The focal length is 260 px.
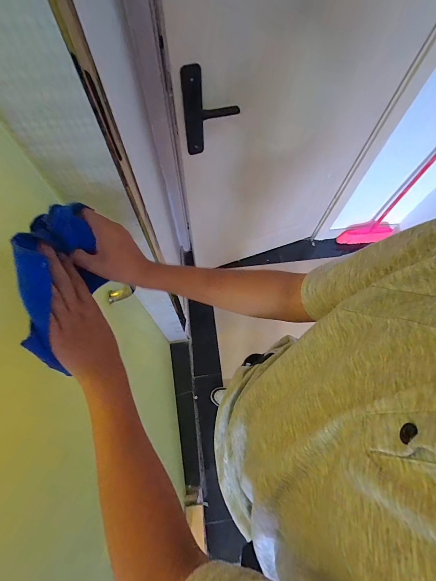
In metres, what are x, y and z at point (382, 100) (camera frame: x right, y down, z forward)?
(0.638, -0.737, 1.026)

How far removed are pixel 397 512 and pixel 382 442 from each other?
0.035m

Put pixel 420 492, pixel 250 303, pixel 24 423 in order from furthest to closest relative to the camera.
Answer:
pixel 24 423
pixel 250 303
pixel 420 492

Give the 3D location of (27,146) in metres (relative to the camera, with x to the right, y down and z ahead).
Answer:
(-0.243, -0.184, 0.339)

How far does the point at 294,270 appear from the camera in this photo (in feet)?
5.356

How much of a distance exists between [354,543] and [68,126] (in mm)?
475

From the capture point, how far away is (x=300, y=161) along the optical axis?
3.429ft

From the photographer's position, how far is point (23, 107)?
29.6 cm

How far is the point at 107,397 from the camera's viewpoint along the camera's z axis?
332 mm

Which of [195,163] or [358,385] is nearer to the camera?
[358,385]

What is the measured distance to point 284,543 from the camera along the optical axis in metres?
0.290

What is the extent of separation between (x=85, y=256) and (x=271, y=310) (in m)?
0.281

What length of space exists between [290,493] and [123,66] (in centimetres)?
97.4

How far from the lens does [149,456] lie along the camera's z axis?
0.312 metres

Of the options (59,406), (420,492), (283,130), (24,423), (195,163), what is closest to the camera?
(420,492)

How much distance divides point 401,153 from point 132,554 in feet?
5.898

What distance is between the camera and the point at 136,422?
33.1 cm

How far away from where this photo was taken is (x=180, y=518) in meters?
0.270

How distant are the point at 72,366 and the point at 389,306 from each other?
354 millimetres

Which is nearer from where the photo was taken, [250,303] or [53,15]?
[53,15]

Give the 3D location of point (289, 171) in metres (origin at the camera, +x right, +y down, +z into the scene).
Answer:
(0.298, -0.493, 1.098)

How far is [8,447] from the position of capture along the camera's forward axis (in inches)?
17.08
